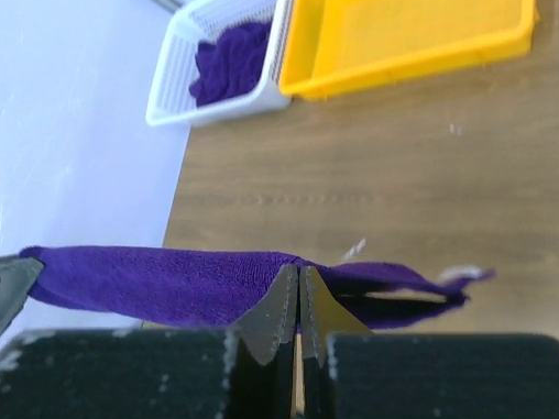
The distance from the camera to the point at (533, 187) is 462 mm.
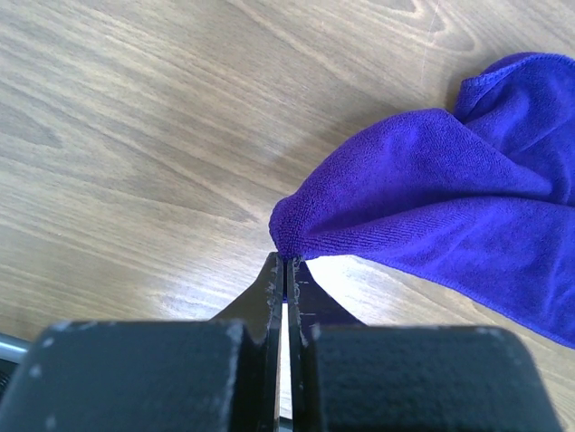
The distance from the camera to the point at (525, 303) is 277 mm.
